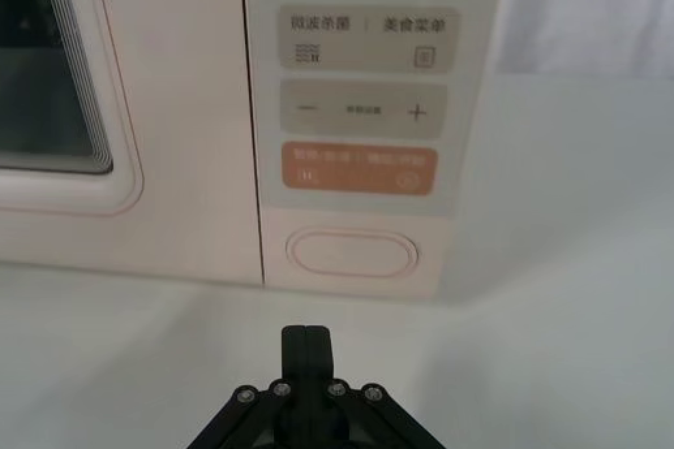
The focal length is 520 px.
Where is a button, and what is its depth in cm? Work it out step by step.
Pixel: (350, 254)
Edges: (287, 248), (417, 257)
Apparent size = sqrt((417 - 287)**2 + (257 - 248)**2) = 130 px
True size ~ 5.6 cm
Depth = focal length * true size / apparent size = 520 * 5.6 / 130 = 22.4 cm
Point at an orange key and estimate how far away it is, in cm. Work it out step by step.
Pixel: (360, 168)
Edges: (282, 164), (436, 172)
Apparent size = sqrt((436 - 282)**2 + (172 - 164)**2) = 154 px
True size ~ 5.8 cm
Depth = focal length * true size / apparent size = 520 * 5.8 / 154 = 19.6 cm
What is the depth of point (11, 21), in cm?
18.8
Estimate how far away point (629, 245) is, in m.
0.282
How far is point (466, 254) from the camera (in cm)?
28.0
